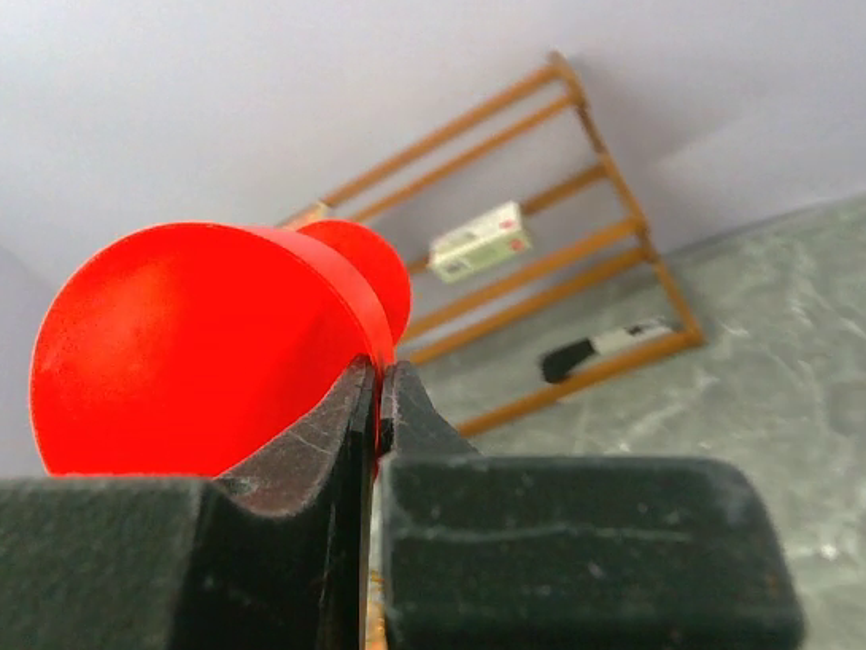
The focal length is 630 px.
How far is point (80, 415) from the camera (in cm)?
14.9
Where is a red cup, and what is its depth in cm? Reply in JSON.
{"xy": [197, 337], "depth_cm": 17.0}
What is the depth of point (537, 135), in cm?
71.9
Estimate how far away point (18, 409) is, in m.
0.906
